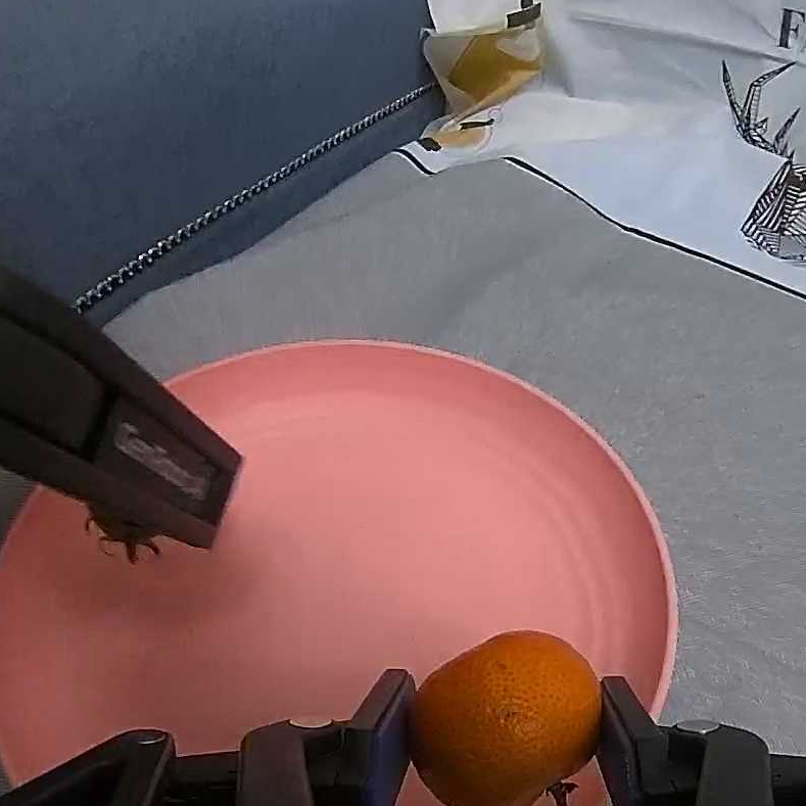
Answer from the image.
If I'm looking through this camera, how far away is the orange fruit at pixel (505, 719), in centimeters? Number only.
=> 11.8
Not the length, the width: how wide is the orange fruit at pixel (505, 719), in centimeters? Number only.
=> 3.4
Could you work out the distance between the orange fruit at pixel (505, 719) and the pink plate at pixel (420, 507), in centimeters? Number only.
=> 13.5
